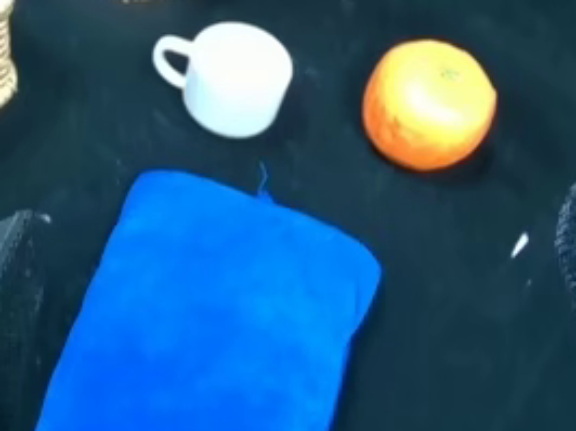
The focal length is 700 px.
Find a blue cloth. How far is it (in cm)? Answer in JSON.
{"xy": [191, 401], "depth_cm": 27.1}
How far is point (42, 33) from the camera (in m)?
0.403
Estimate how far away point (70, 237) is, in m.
0.339
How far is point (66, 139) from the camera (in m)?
0.368
